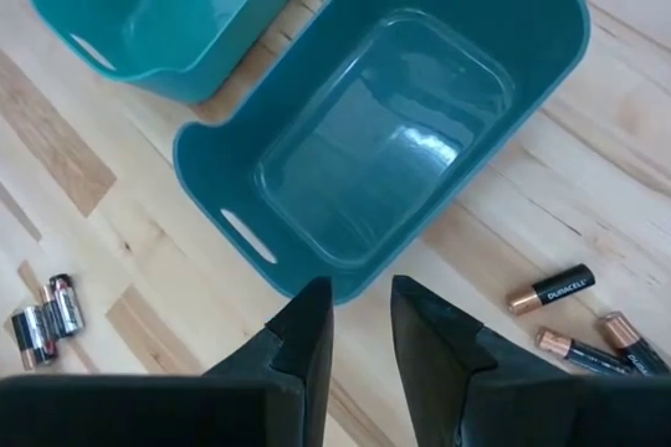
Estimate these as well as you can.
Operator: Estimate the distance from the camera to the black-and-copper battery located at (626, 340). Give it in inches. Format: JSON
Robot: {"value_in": 8.8}
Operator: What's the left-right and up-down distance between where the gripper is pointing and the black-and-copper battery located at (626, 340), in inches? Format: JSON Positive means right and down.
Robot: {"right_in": 6.3, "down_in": 3.2}
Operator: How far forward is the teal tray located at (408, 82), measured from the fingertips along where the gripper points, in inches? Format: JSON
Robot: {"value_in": 7.9}
